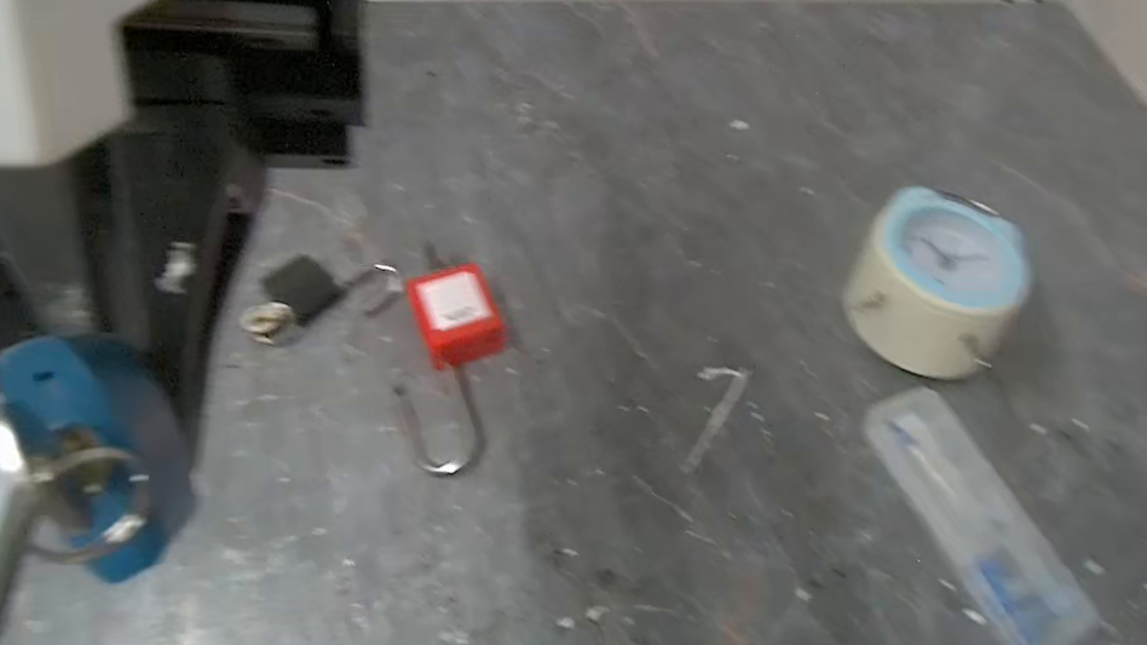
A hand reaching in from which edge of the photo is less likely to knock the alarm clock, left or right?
left
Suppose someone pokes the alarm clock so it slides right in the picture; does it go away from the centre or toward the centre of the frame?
away from the centre
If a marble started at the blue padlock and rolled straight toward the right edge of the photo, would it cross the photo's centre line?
yes
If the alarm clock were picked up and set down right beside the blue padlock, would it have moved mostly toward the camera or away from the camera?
toward the camera
